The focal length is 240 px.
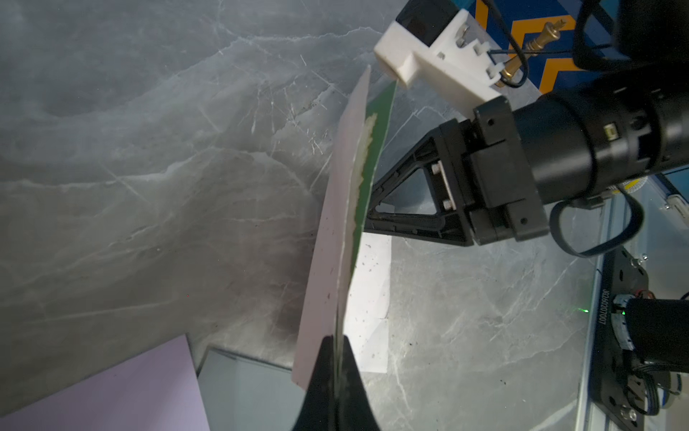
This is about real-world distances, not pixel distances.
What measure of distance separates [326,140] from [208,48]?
11.7cm

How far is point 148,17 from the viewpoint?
0.19 metres

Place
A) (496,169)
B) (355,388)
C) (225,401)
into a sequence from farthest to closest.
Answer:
(225,401) > (496,169) > (355,388)

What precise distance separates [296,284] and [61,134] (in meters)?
0.17

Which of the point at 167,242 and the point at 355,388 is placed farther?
the point at 167,242

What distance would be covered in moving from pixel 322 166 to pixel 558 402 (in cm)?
30.6

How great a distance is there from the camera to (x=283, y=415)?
0.487 ft

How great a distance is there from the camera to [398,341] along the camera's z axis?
0.19 meters

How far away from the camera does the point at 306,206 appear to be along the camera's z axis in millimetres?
191

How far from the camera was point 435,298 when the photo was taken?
210mm

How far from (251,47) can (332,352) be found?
233mm

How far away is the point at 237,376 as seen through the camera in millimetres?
145

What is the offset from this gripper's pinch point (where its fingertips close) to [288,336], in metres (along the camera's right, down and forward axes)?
(-0.033, 0.028, 0.067)

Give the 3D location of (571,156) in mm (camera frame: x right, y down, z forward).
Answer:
(122, -27, 125)

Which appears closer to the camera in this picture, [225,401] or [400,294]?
[225,401]

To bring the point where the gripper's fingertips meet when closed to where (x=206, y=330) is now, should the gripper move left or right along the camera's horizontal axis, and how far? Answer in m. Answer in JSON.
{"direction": "left", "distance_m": 0.080}

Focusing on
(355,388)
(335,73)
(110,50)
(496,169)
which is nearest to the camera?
(355,388)

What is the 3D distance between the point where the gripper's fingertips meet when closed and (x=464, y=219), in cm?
9.5

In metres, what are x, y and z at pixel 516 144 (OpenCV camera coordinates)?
(0.085, -0.030, 0.115)

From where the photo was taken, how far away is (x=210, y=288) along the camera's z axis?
154mm

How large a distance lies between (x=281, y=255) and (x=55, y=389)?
0.413 feet

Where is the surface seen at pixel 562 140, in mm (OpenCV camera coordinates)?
(118, -35, 126)

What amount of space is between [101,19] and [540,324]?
0.45m

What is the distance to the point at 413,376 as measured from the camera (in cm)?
18.6

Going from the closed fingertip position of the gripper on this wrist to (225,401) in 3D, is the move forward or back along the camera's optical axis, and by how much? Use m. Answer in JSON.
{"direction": "forward", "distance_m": 0.044}

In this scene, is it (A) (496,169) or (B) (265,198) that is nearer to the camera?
(A) (496,169)

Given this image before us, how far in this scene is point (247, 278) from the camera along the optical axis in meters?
0.16
